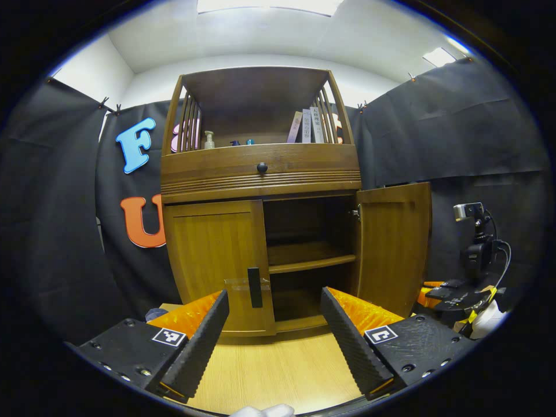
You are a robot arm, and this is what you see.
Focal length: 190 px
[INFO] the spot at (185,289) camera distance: 42 centimetres
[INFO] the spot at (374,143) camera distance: 102 centimetres
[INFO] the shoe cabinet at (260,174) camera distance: 42 centimetres
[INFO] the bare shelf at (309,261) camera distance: 47 centimetres
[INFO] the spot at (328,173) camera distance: 44 centimetres
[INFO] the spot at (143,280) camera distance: 71 centimetres
